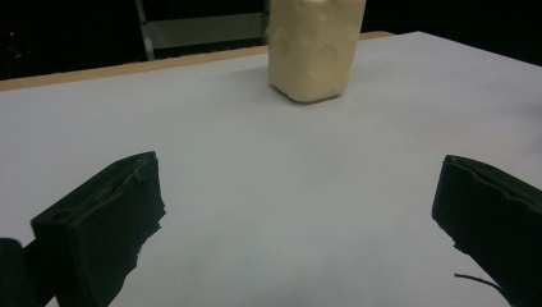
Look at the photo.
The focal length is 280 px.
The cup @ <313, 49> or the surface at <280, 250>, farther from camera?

It's the cup @ <313, 49>.

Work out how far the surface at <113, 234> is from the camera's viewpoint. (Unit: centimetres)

About 6.6 cm.

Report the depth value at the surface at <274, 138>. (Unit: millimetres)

Looks like 271 mm.

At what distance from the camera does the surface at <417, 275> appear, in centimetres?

Maybe 16.4 cm.

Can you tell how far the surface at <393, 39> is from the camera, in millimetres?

Depth: 571 mm.

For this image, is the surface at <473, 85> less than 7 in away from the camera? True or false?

False.

